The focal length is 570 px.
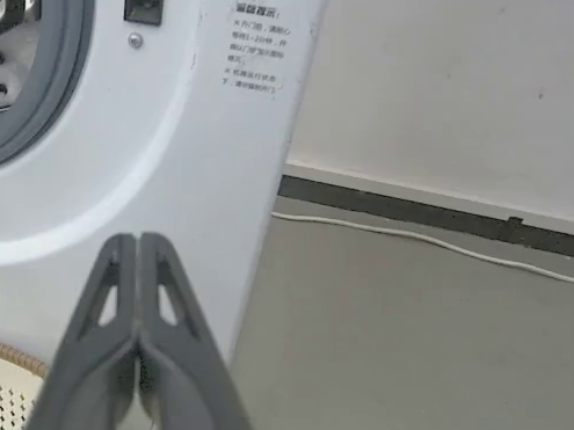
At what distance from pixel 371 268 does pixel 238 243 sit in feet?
1.811

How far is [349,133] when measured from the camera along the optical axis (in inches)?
37.17

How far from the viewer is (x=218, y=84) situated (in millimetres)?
320

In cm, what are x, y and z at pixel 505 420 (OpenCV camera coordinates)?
(24.7, 24.1, 75.3)

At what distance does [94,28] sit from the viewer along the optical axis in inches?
12.82

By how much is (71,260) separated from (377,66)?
1.979 feet

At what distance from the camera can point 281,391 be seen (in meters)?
0.704

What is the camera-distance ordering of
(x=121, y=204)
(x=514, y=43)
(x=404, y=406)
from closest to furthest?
(x=121, y=204) < (x=404, y=406) < (x=514, y=43)

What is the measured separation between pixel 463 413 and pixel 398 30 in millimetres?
501

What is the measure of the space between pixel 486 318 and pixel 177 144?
2.153 feet

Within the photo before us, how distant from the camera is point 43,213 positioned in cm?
40.9

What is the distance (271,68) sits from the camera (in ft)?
1.027

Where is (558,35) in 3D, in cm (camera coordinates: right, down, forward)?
(33.6, -23.1, 84.0)

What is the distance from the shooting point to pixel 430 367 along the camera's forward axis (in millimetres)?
787

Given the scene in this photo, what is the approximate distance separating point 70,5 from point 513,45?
26.87 inches

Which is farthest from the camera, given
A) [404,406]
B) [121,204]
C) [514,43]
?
[514,43]

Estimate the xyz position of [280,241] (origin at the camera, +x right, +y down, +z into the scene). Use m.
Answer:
(-0.013, 0.040, 0.917)

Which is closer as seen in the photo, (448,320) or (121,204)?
(121,204)

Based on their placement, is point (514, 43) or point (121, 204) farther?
point (514, 43)

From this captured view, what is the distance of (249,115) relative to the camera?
33.0 centimetres

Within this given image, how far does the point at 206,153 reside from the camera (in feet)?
1.134

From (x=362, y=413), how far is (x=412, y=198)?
1.292 ft
